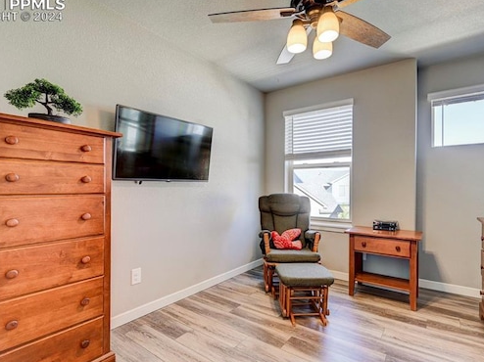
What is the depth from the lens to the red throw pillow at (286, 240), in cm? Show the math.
Edges: (271, 240), (300, 240)
True size across the line of sight ≈ 34.2 cm
Size in pixels = 300 - 271 = 29 px
Focal length ≈ 260 px
Depth = focal length · true size / size in pixels = 260 · 34.2 / 29 = 306.6 cm
